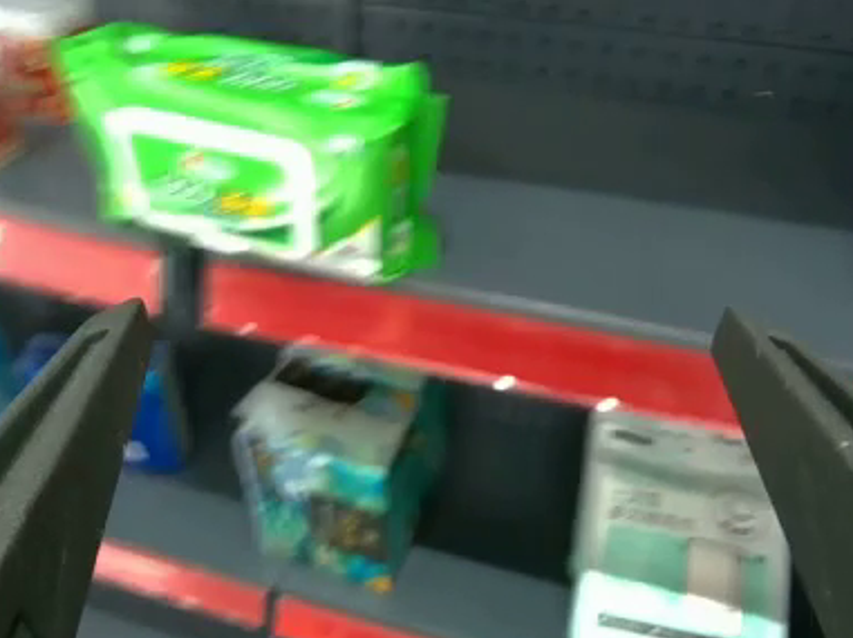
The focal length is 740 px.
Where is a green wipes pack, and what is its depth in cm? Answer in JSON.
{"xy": [265, 139], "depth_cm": 35.8}
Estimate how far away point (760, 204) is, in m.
0.479
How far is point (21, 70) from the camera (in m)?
0.531
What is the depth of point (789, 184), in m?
0.497
